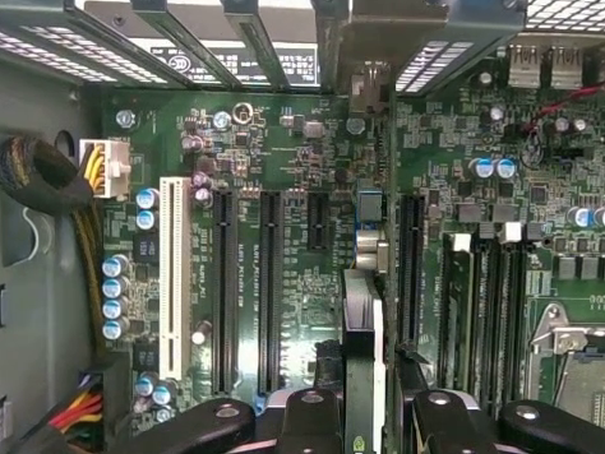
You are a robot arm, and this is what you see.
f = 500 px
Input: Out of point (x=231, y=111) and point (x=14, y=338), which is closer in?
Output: point (x=14, y=338)
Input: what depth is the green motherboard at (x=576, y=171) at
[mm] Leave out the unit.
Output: 215
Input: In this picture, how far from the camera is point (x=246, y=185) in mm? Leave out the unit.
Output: 224
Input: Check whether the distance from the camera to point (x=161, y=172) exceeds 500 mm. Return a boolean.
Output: false
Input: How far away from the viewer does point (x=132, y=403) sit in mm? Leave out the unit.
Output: 230
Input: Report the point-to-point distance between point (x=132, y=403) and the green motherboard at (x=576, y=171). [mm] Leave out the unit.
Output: 223
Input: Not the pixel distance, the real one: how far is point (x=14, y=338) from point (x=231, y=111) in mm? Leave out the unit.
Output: 119
